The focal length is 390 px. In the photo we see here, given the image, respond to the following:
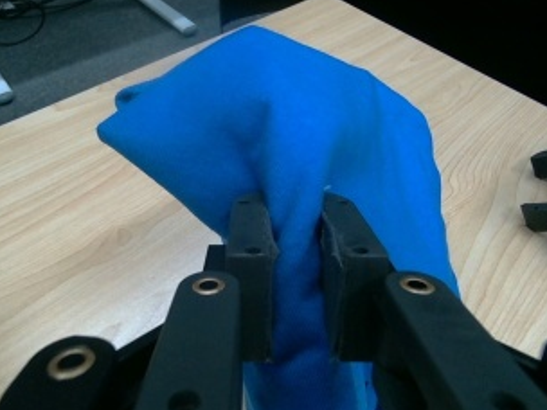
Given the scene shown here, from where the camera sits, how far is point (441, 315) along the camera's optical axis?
6.3 centimetres

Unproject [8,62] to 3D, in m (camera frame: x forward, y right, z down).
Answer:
(1.389, -0.991, -0.535)

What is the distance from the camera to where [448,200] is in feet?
1.102

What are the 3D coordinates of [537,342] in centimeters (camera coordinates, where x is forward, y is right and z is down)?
(26.7, 17.4, 9.1)

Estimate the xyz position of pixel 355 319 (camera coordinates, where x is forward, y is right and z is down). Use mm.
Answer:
(78, 16, 23)

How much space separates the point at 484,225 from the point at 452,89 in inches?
7.14

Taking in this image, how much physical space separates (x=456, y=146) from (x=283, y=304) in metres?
0.341

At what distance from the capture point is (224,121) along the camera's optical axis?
0.367 feet

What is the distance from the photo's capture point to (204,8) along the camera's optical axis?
5.655ft

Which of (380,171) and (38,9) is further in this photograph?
(38,9)

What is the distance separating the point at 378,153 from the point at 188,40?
5.280 feet

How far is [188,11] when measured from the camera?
1.699m

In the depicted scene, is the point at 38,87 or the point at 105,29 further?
the point at 105,29

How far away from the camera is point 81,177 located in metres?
0.318

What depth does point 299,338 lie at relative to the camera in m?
0.091

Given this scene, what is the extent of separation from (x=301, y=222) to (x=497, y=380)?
0.054 metres

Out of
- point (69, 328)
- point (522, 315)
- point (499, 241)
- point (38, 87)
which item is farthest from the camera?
point (38, 87)

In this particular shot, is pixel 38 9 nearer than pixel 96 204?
No

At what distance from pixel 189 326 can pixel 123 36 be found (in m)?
1.747

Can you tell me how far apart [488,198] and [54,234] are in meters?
0.352

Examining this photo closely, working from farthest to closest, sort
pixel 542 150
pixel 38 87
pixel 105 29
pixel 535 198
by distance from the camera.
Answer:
pixel 105 29, pixel 38 87, pixel 542 150, pixel 535 198

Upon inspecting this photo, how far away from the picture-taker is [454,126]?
0.394m

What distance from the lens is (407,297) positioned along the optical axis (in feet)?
0.223
